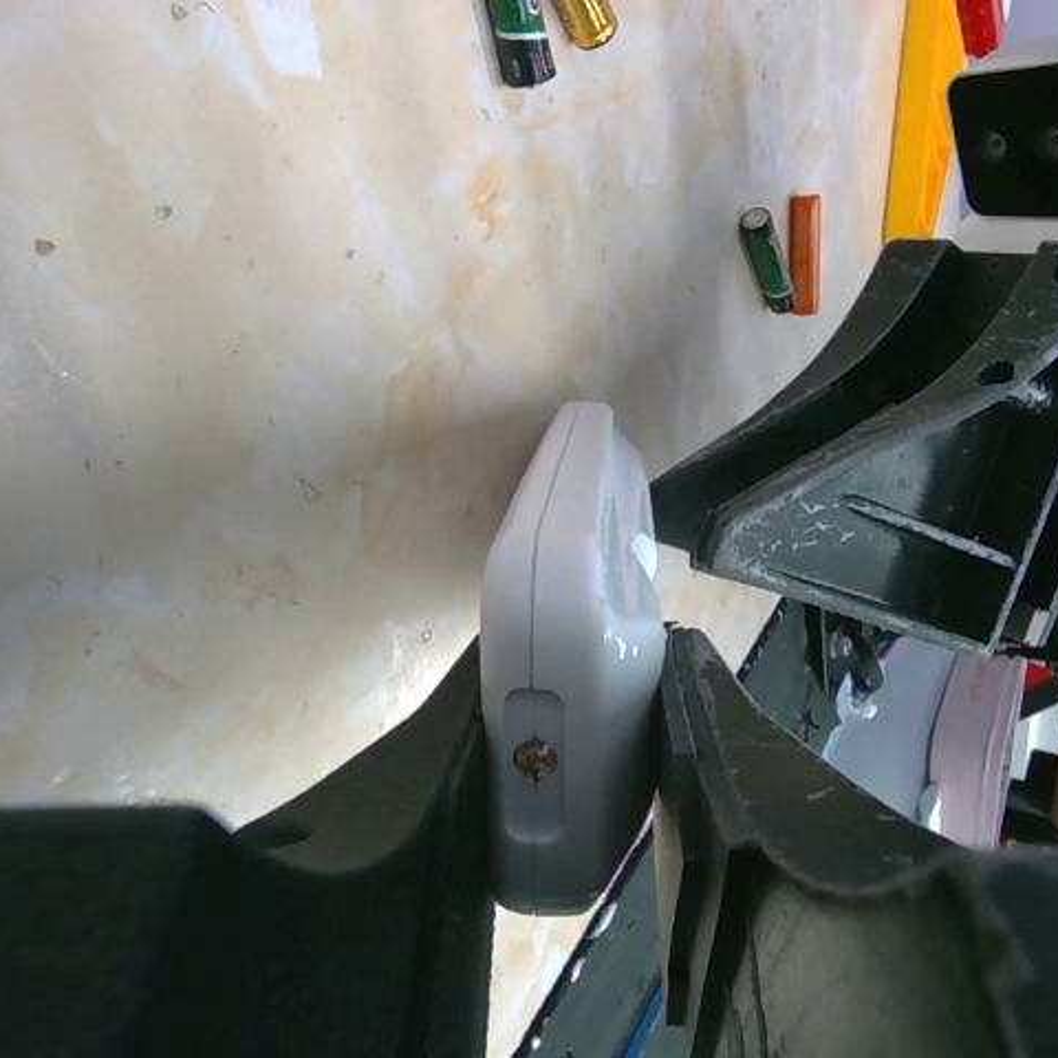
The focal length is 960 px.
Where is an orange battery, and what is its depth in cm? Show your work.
Pixel: (805, 203)
Endpoints: (804, 197), (804, 314)
Apparent span = 314 - 197 = 117 px
True span ≈ 4.2 cm
Depth = focal length × true span / apparent span = 960 × 4.2 / 117 = 34.5 cm
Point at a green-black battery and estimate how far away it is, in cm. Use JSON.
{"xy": [759, 241], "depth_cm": 31.2}
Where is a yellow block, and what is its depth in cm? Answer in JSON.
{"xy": [922, 177], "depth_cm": 46.6}
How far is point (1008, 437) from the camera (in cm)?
22.8
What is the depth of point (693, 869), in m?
0.104
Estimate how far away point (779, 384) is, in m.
0.363
